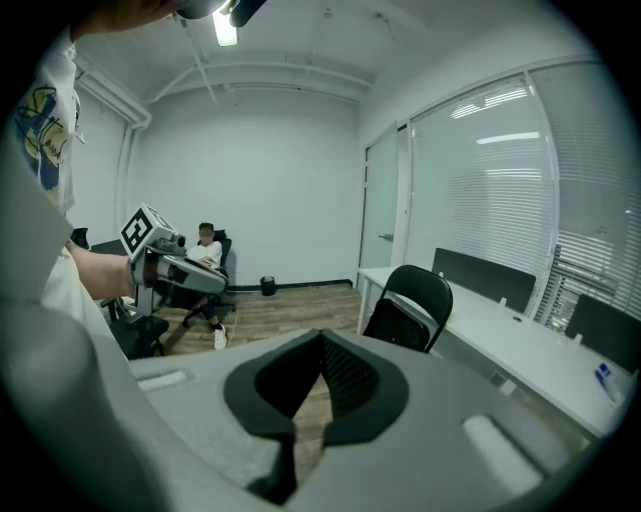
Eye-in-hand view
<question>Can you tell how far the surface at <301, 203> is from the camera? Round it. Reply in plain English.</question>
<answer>From the look of it, the surface at <301, 203> is 2.1m from the camera.</answer>
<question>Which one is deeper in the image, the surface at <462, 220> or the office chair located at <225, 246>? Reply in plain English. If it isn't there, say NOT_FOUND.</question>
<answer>Between the office chair located at <225, 246> and the surface at <462, 220>, the object deeper in the scene is the office chair located at <225, 246>.</answer>
